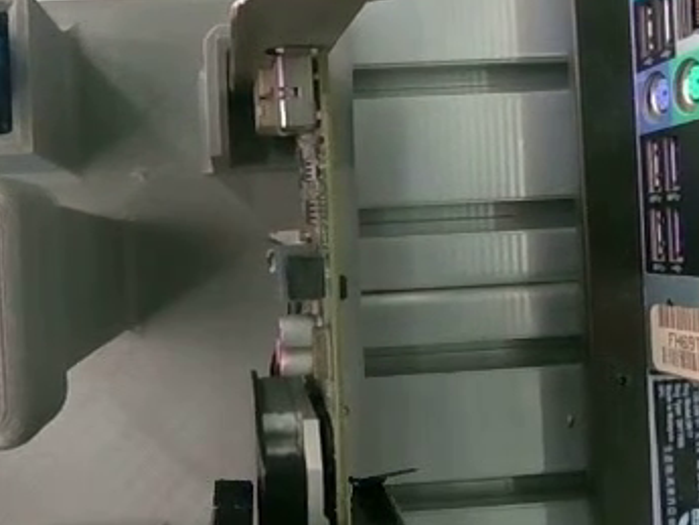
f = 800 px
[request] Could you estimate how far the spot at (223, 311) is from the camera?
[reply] Approx. 22.0 cm.
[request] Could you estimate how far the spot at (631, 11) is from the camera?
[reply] Approx. 21.7 cm.
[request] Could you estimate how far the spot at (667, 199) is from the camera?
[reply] Approx. 20.8 cm.
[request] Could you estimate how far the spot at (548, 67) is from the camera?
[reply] Approx. 23.6 cm.
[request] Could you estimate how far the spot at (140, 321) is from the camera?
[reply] Approx. 21.6 cm.
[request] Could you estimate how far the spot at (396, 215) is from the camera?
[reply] Approx. 23.1 cm.
